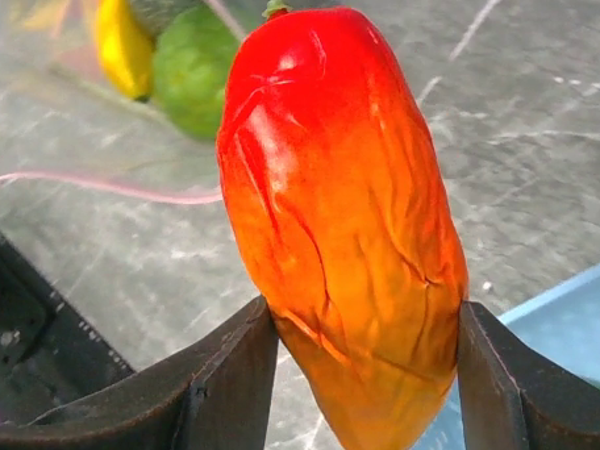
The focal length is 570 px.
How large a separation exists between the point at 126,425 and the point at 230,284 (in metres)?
0.376

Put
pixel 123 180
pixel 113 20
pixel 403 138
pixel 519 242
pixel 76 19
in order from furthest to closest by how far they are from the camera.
pixel 76 19 → pixel 123 180 → pixel 113 20 → pixel 519 242 → pixel 403 138

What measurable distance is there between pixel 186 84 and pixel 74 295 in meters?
0.264

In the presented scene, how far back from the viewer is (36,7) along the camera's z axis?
1.772 ft

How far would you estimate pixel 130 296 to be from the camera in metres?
0.476

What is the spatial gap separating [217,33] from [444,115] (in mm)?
164

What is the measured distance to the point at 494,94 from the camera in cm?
37.4

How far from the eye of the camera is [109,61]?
387 mm

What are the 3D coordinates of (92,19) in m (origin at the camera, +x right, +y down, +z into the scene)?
(-0.170, -0.172, 0.514)

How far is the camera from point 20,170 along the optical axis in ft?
1.745

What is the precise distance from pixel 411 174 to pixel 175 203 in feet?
1.194

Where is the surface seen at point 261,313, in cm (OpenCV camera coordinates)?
(-0.8, 2.0, 13.1)

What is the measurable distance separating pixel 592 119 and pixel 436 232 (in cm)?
27.9

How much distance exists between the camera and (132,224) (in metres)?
0.481

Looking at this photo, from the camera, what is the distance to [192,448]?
8.1cm

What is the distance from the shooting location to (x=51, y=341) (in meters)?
0.501

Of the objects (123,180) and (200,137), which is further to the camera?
(123,180)

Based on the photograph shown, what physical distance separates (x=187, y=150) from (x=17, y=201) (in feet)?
0.554

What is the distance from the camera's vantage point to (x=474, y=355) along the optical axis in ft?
0.342

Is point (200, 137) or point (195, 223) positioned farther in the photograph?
point (195, 223)

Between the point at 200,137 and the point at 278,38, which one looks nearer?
the point at 278,38

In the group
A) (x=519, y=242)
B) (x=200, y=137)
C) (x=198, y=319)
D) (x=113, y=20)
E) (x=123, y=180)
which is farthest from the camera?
(x=123, y=180)

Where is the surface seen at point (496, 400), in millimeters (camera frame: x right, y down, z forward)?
(30, 27, 83)
